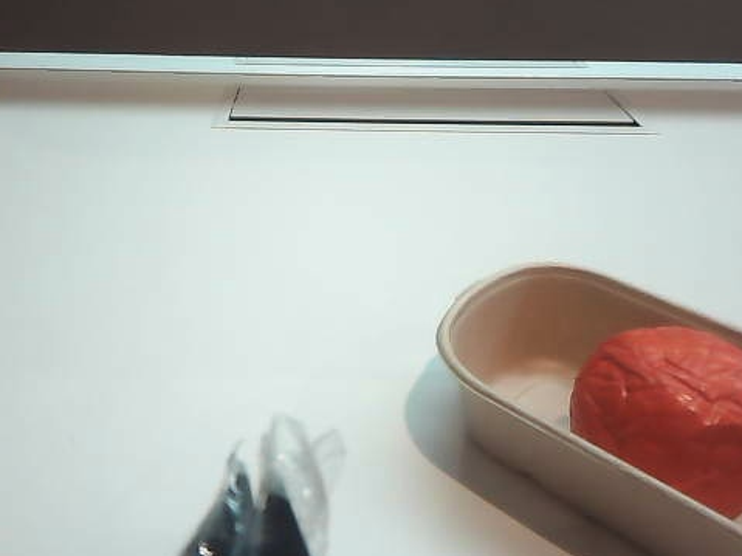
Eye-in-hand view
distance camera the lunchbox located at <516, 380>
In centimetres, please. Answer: 34.3
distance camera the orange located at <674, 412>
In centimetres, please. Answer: 23.9
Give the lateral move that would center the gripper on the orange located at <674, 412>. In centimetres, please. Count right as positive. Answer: 12.7
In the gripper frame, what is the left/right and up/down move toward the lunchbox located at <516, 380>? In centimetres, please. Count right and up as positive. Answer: 10.1, -15.5
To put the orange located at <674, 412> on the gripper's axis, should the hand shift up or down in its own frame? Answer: down
